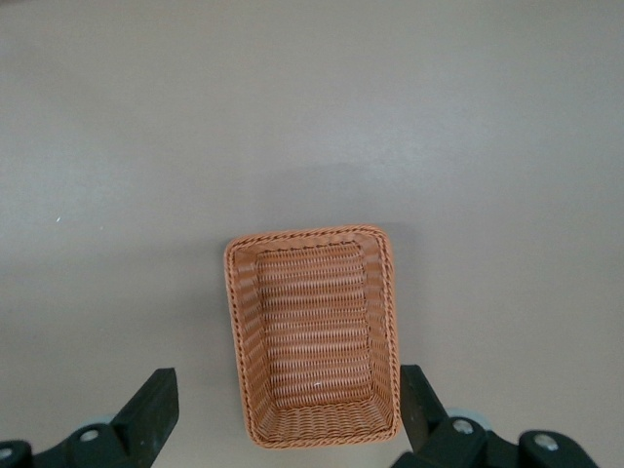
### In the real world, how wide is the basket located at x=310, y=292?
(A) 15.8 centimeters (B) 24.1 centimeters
B

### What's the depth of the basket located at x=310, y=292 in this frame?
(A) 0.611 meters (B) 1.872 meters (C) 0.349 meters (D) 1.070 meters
A

